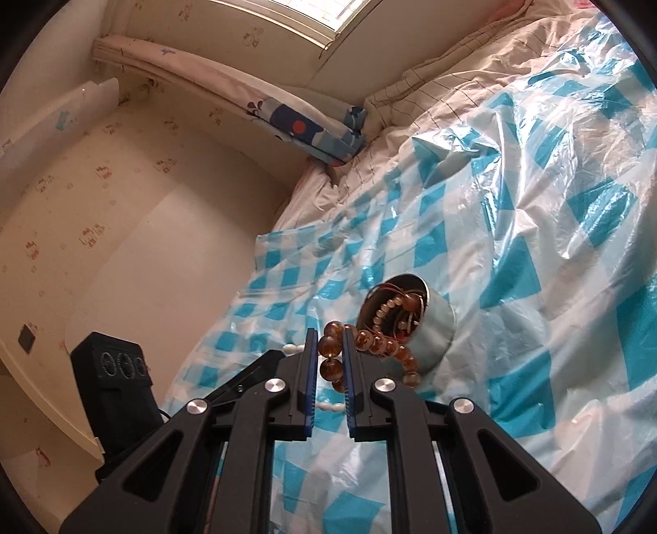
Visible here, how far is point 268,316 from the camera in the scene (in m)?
0.613

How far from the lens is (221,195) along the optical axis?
1119mm

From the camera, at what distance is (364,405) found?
0.074 m

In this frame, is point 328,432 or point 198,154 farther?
point 198,154

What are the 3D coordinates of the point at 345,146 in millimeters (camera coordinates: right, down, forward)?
(59, -496, 878)

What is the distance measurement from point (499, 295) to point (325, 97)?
1.065 m

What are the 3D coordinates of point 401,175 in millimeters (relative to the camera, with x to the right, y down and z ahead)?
(158, -221, 514)

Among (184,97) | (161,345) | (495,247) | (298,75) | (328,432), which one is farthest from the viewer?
(184,97)

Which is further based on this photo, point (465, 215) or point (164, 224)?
point (164, 224)

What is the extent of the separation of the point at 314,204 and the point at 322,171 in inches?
7.96

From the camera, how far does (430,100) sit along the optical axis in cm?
58.8

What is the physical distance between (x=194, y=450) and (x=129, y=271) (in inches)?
40.91

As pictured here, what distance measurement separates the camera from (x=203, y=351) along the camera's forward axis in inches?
23.15

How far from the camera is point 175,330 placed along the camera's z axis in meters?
0.799

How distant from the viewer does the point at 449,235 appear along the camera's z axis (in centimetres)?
28.5

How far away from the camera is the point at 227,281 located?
0.993 m

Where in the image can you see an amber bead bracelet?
(371, 344)

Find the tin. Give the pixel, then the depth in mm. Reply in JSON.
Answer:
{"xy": [439, 324], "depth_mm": 202}

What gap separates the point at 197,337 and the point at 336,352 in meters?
0.898
